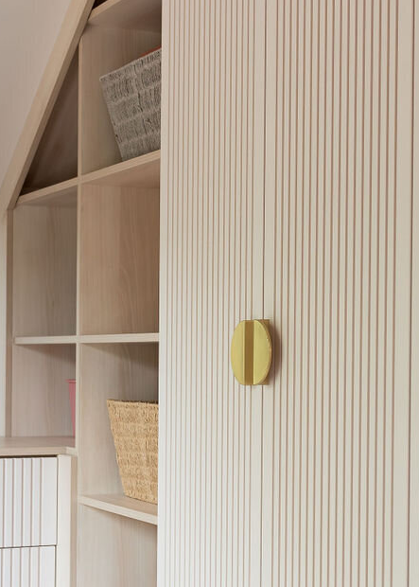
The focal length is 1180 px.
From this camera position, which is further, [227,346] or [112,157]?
[112,157]

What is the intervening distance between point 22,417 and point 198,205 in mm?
1225

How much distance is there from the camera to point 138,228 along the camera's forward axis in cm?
263

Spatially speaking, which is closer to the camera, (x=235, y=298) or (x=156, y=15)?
(x=235, y=298)

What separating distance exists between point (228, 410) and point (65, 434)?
129 centimetres

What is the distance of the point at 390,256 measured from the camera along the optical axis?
4.98 ft

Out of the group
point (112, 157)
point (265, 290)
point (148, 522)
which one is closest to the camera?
point (265, 290)

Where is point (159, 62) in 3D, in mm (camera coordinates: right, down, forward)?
(-100, -457, 2404)

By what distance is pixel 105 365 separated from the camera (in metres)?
2.58

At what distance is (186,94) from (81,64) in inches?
24.7

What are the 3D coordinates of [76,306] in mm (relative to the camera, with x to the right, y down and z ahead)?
(-343, 34, 3048)

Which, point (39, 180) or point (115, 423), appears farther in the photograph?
point (39, 180)

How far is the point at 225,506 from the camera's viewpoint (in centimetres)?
189

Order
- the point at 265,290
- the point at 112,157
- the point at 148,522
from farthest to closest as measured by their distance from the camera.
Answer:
1. the point at 112,157
2. the point at 148,522
3. the point at 265,290

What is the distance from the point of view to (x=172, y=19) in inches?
84.6

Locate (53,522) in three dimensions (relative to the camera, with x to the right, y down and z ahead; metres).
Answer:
(-0.34, 0.50, 2.56)

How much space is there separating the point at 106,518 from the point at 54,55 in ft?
3.41

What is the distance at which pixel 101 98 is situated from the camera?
2.64 metres

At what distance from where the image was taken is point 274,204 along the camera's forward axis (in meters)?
1.79

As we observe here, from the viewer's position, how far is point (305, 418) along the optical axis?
5.53 feet

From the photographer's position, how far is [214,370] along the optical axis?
76.5 inches

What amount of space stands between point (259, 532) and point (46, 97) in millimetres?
1345

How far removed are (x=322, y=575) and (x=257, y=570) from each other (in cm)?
19
